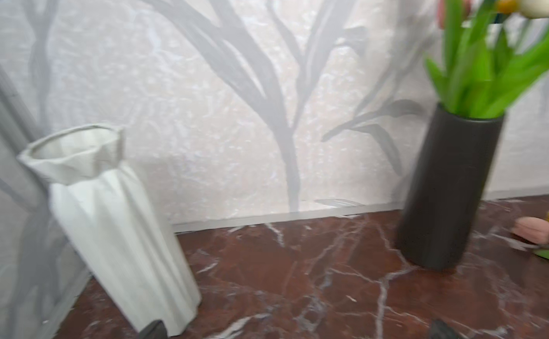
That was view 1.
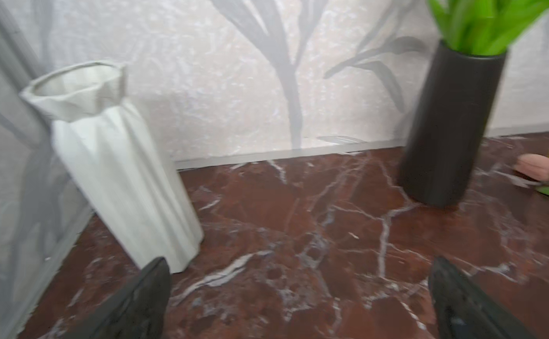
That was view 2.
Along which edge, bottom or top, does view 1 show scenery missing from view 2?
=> Top.
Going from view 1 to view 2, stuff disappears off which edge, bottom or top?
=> Top.
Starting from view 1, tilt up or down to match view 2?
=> Down.
